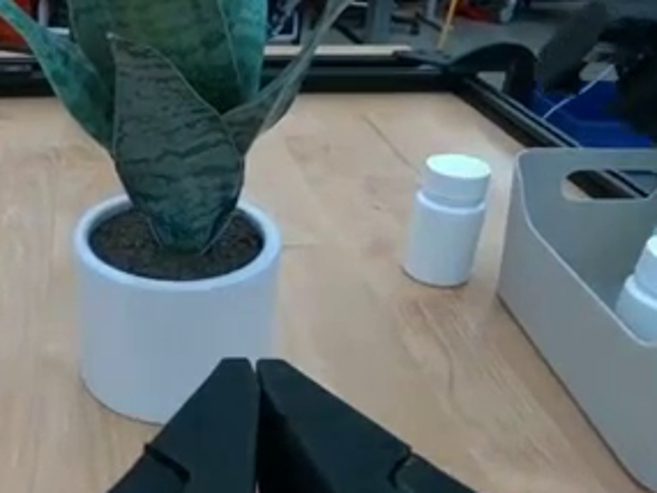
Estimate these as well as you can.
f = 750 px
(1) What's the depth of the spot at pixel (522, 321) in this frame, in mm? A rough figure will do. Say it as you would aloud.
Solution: Four hundred twenty-seven millimetres.
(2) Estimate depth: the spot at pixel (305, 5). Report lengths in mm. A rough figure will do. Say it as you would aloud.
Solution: Two thousand three hundred seventy-five millimetres.
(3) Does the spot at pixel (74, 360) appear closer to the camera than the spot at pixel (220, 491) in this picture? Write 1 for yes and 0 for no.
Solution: 0
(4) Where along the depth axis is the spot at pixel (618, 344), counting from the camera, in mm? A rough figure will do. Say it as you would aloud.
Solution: Three hundred thirty-eight millimetres.
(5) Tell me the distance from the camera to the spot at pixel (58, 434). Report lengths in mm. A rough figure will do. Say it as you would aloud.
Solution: Three hundred eleven millimetres.
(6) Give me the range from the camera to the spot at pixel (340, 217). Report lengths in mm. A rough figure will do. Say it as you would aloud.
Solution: Five hundred twenty-seven millimetres.
